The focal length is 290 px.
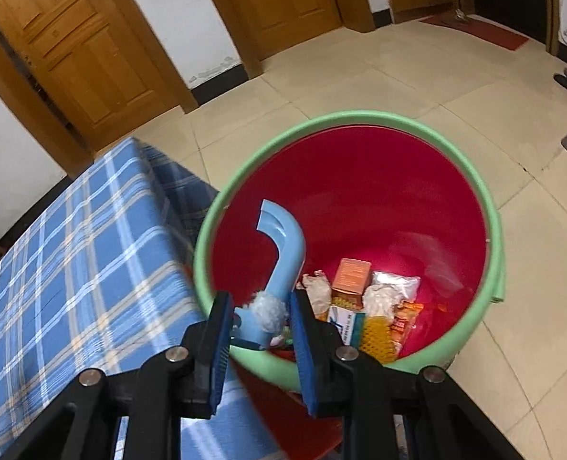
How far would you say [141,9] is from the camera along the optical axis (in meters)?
1.07

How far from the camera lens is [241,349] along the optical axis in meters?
0.16

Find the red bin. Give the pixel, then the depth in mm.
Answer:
(473,180), 196 mm

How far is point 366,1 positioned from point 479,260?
80.54 inches

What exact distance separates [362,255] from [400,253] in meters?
0.06

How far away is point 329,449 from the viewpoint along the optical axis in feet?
0.69

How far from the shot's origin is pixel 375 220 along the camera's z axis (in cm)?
35.7

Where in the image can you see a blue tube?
(282, 256)

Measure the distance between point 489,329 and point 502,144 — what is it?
680 mm

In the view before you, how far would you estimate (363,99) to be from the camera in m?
1.18

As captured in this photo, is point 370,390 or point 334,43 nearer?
point 370,390

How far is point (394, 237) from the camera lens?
0.36 meters

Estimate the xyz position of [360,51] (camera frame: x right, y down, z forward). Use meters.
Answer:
(0.480, -1.053, 1.470)

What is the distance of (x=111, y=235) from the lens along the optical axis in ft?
0.84

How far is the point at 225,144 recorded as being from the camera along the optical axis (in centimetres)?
128.4

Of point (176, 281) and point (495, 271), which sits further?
point (176, 281)

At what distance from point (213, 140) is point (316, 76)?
65.9 centimetres

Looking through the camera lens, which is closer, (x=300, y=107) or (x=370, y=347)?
(x=370, y=347)

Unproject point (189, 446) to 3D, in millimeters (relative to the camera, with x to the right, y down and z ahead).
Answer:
(-49, 122, 124)
